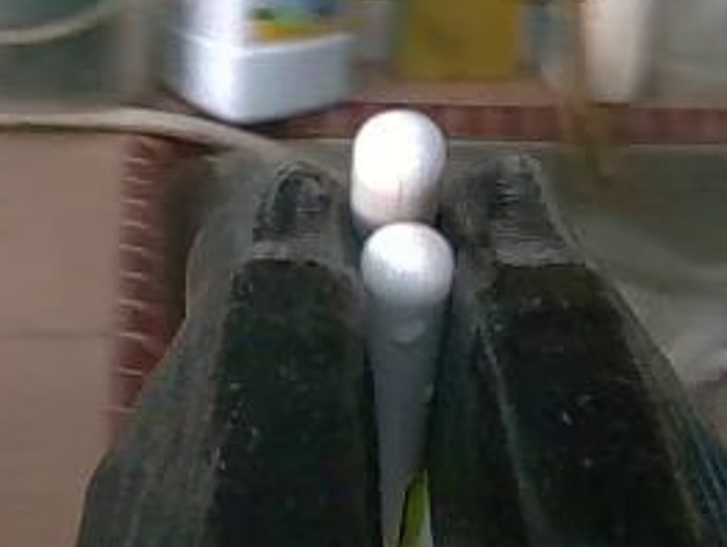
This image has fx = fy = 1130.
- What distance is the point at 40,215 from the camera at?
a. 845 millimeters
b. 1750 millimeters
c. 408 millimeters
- c.
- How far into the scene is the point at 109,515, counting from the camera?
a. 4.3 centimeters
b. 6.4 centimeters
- b.
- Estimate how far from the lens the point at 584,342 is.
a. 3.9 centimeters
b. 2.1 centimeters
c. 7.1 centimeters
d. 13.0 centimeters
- c.
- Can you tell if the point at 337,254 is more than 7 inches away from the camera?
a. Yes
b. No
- b.
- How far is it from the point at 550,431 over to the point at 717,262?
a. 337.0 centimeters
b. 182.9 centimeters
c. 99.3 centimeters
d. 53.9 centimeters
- d.
